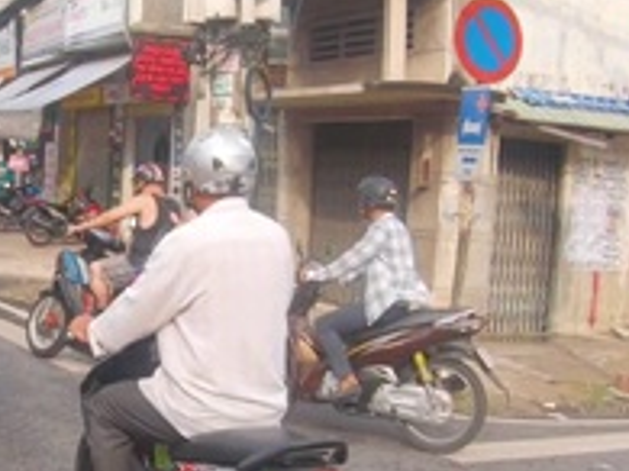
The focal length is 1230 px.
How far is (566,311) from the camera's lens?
48.6 ft

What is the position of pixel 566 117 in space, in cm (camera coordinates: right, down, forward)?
(257, -123, 1405)

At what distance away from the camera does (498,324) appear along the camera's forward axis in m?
14.4

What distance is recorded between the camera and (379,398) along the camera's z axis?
7.57 meters

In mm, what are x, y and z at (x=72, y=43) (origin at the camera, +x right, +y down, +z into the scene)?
(-3861, -3098, 19578)

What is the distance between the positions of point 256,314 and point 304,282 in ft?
13.4

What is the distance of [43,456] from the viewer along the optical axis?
249 inches

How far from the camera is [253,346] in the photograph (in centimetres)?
379

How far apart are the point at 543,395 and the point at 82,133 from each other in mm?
15144

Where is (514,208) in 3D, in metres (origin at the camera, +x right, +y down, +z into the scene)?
(2.11, -0.28, 14.38)

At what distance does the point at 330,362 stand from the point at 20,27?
1764cm

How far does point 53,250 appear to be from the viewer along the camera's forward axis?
2063 centimetres

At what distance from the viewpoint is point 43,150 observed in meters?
26.0

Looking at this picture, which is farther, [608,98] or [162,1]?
[162,1]

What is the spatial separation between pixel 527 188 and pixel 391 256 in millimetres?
7111

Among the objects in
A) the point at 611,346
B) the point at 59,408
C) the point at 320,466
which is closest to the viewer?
the point at 320,466

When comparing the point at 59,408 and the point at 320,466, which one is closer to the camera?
the point at 320,466

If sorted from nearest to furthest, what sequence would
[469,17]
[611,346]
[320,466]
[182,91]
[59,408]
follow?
[320,466] < [59,408] < [469,17] < [611,346] < [182,91]

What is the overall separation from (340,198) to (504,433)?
269 inches

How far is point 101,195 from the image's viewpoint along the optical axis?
74.6 feet

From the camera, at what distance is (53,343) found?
9487mm

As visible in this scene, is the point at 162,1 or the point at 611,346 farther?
the point at 162,1

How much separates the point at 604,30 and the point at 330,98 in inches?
130
